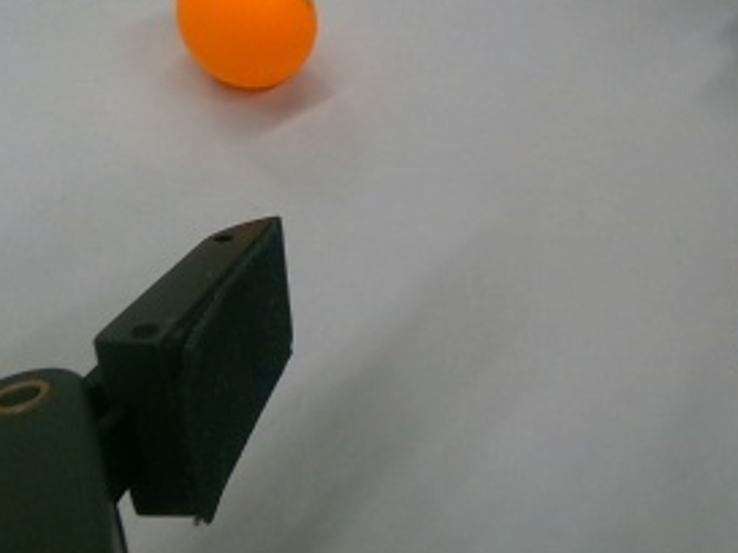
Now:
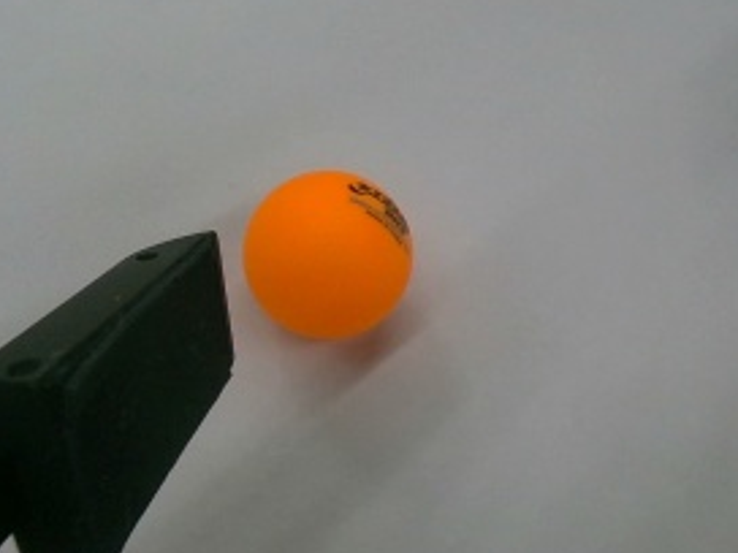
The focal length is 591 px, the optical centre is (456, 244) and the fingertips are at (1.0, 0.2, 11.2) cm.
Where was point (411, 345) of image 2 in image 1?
[322, 107]
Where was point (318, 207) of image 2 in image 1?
out of view
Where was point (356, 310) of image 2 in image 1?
[272, 61]
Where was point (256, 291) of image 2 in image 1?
[191, 45]
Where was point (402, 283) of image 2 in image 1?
[310, 39]
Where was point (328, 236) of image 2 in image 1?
out of view
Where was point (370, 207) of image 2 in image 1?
out of view
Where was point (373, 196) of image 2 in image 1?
out of view
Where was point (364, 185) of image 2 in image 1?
out of view
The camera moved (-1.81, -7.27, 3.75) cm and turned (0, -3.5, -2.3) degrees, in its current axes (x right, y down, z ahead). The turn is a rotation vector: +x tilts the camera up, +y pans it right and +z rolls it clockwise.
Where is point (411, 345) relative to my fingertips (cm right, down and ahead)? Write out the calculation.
Same point in image 1: (322, 107)
Lens distortion: small
With the camera's turn undone = (322, 107) rotated by (0, 3.5, 2.3) degrees = (365, 104)
Shift in y = 104 - 345 = -241 px
Pixels from centre = 104 - 244 = -140 px
Depth = (focal length · move down - pixels from centre · move ahead) / shift = (591 · (-7.27) - (-140) · 3.75) / (-241) = (-4296.57 - (-525)) / (-241) = -3771.57 / (-241) = 15.6 cm
Right of the camera = (x - centre x) · depth / focal length = (411 - 456) · 15.6 / 591 = -1.2 cm
Down from the camera = (y - centre y) · depth / focal length = (345 - 244) · 15.6 / 591 = 2.7 cm
Offset = (right, down, depth) - fingertips = (-1.2, 2.7, 15.6) - (1.0, 0.2, 11.2) = (-2.2, 2.5, 4.4) cm
If I closed now, would that point be between the fingertips? no
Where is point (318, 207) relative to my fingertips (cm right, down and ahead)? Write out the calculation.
Same point in image 1: out of view, so can't triangulate
Depth by eye ≈ 13.0 cm
Right of the camera = (x - centre x) · depth / focal length = (318 - 456) · 13.0 / 591 = -3.0 cm
Down from the camera = (y - centre y) · depth / focal length = (207 - 244) · 13.0 / 591 = -0.8 cm
Offset = (right, down, depth) - fingertips = (-3.0, -0.8, 13.0) - (1.0, 0.2, 11.2) = (-4.0, -1.0, 1.8) cm
If I closed now, would that point be between the fingertips? no
